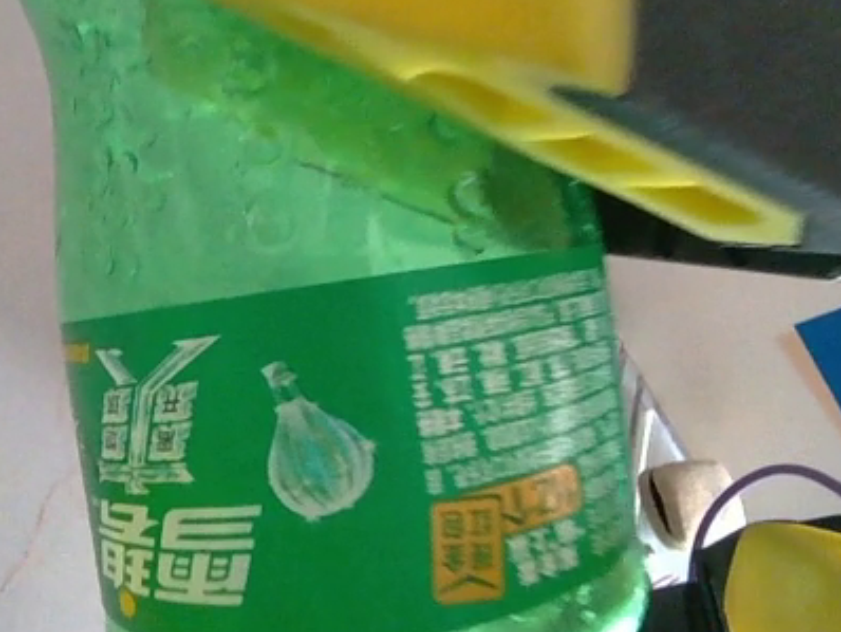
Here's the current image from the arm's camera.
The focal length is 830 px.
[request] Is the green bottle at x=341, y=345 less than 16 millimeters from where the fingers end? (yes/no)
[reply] No.
